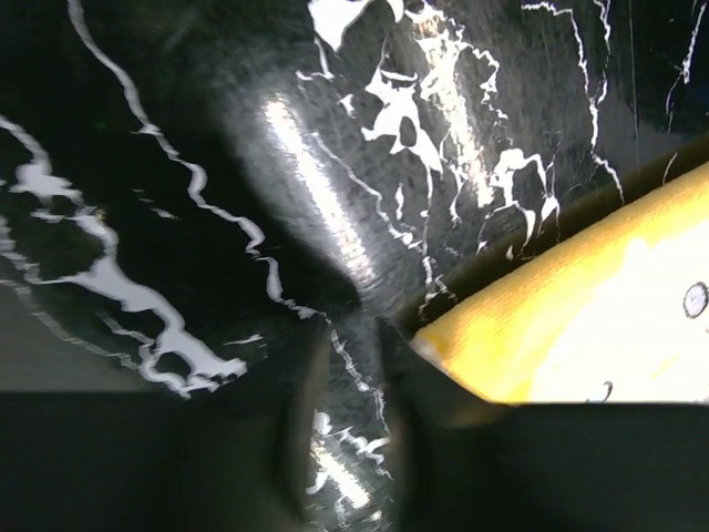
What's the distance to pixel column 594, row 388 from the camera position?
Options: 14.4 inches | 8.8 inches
8.8 inches
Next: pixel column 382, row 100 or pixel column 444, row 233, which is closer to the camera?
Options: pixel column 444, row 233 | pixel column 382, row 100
pixel column 382, row 100
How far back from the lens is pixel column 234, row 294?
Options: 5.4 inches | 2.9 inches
5.4 inches
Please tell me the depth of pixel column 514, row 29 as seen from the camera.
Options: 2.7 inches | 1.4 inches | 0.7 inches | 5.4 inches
5.4 inches
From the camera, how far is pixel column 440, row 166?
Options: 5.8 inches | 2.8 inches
5.8 inches
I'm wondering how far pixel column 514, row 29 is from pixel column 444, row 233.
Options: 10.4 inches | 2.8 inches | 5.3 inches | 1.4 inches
2.8 inches
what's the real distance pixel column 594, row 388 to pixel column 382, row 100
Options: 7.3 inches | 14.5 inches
7.3 inches
